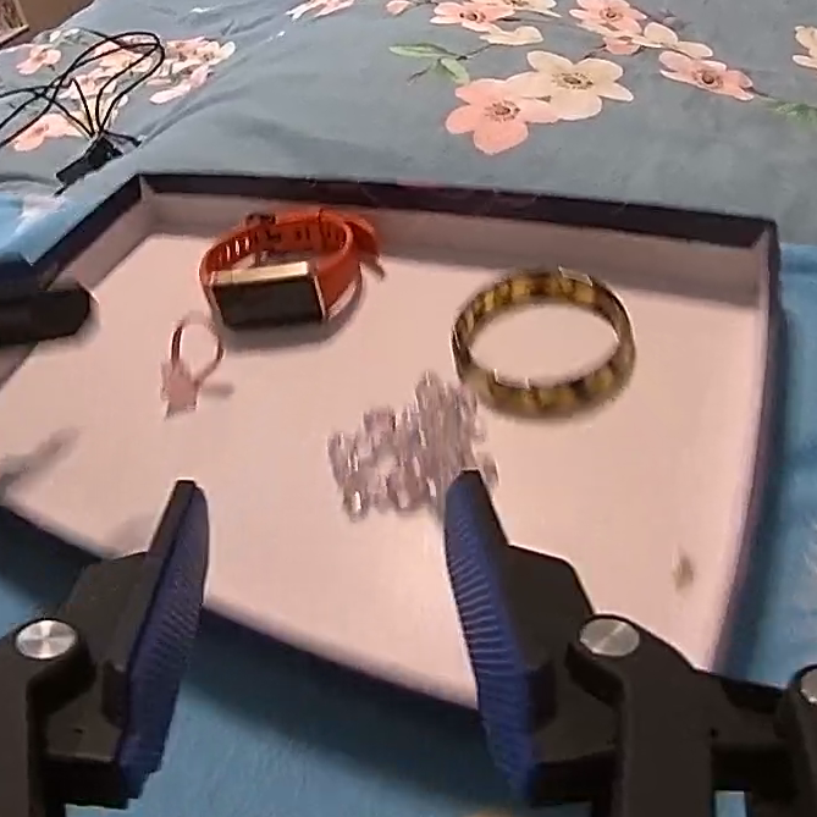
I'd like to know the width of the watch. Answer in centimeters.
6.4 centimeters wide.
I'm trying to tell which is farther from the camera, the watch or the blue floral blanket at pixel x=695, y=7.
Probably the blue floral blanket.
